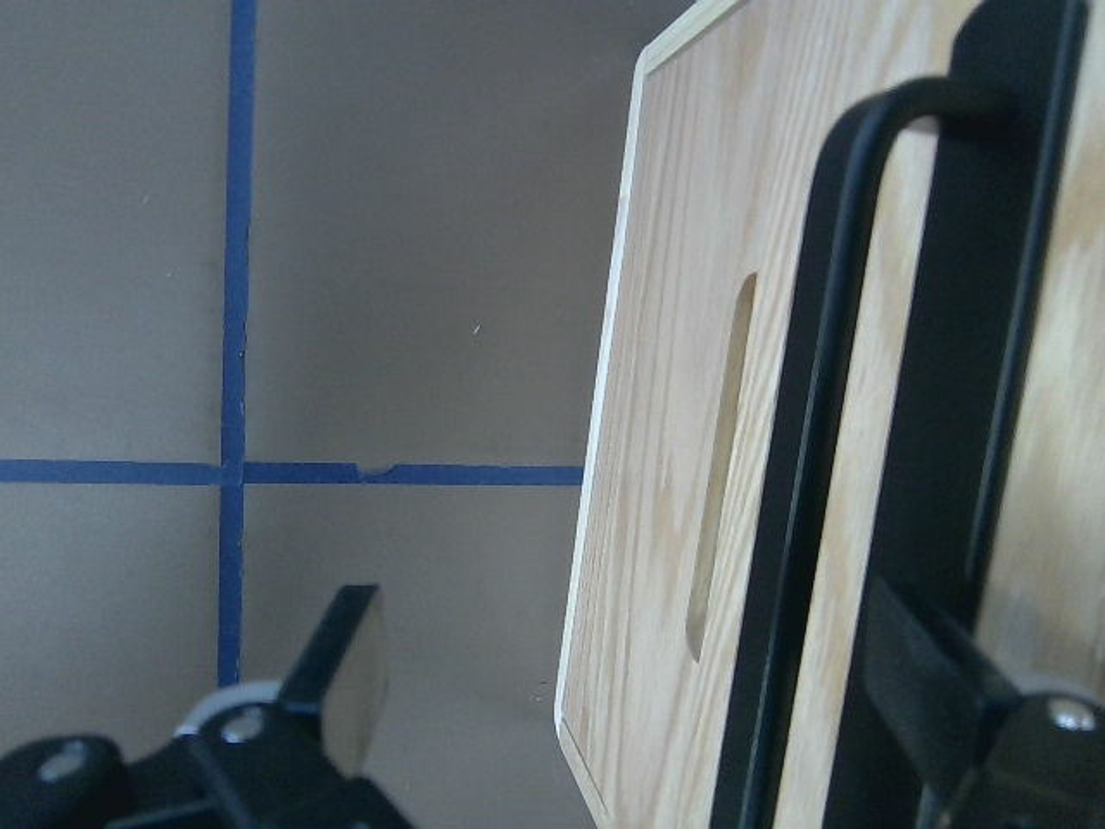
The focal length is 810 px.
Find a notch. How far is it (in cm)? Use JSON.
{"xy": [724, 468], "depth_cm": 24.9}
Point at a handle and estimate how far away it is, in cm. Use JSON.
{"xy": [810, 501], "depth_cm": 14.0}
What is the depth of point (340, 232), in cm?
35.9
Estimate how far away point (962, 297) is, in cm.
13.9
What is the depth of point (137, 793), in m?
0.095
